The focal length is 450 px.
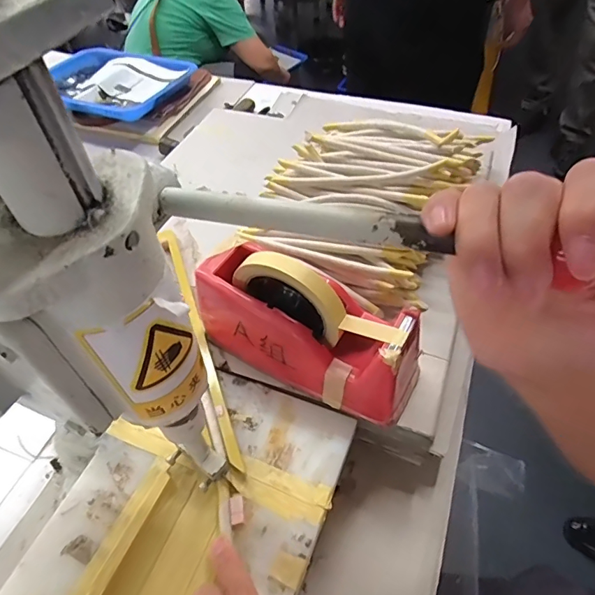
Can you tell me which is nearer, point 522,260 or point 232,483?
point 522,260

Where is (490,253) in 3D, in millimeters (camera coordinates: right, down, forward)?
(79, -18, 186)

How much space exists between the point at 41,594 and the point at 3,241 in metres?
0.295

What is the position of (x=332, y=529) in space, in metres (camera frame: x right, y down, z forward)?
(0.031, 0.203, 0.396)

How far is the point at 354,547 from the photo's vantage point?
0.387 metres

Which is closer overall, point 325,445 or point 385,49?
point 325,445

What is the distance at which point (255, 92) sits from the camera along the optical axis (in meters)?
0.865

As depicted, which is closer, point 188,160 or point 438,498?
point 438,498

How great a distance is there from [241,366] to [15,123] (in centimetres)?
32.7

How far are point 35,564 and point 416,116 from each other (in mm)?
741

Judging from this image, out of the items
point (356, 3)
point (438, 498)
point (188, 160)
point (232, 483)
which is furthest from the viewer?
point (356, 3)

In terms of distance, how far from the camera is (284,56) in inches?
71.36

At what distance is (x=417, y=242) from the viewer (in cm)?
21.7

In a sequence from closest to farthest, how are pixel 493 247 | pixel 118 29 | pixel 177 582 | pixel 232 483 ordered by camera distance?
pixel 493 247
pixel 177 582
pixel 232 483
pixel 118 29

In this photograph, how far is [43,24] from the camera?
0.128m

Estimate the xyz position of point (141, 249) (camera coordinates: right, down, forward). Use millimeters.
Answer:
(-61, -19, 176)

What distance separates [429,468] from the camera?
422 millimetres

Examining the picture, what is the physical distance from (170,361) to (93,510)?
21.7 centimetres

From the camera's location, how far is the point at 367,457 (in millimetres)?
434

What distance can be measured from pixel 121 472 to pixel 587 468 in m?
0.362

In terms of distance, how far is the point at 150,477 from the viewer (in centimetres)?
37.4

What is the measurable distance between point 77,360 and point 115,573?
0.716 ft

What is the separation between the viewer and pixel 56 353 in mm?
184
